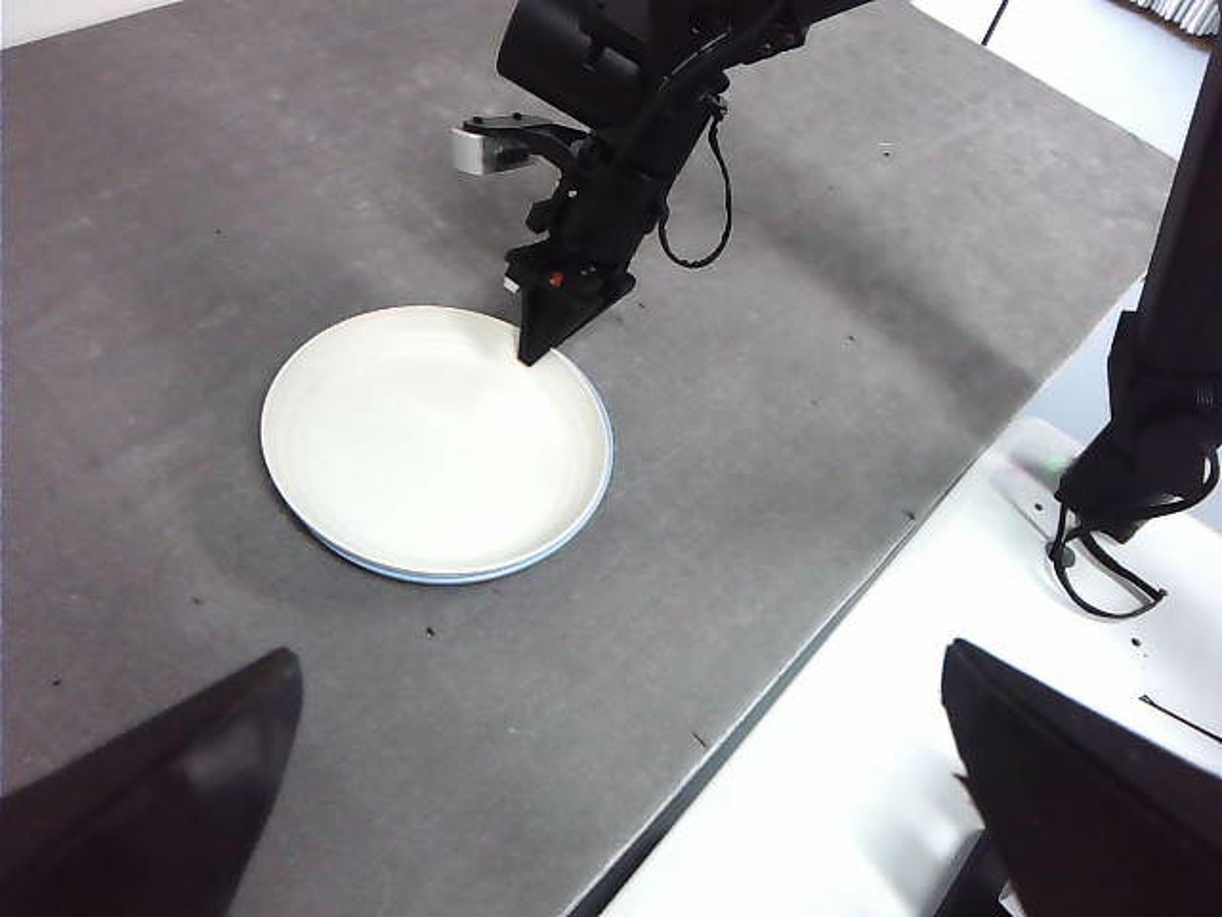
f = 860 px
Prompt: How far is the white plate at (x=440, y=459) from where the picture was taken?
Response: 53.1 cm

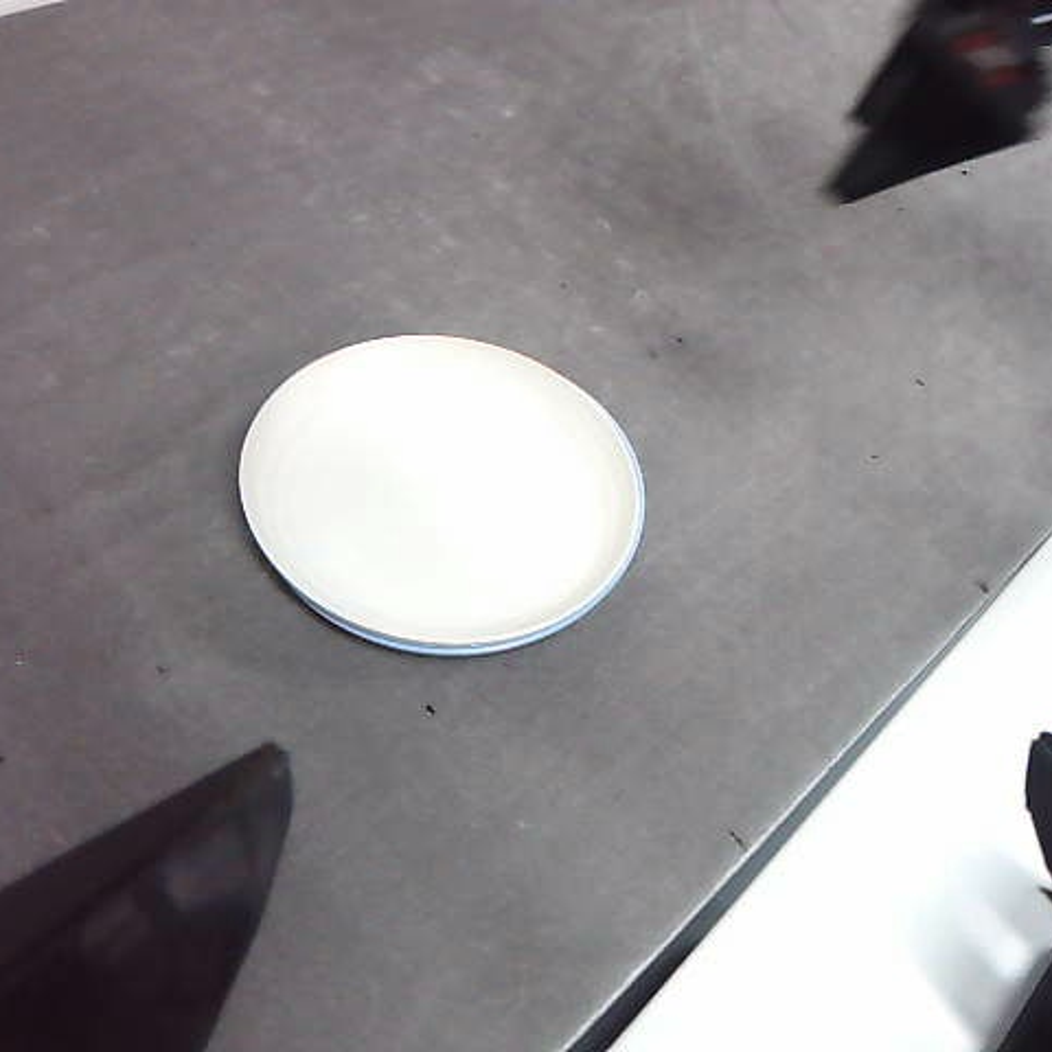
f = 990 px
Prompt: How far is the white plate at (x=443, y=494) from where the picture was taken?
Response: 53.7 cm

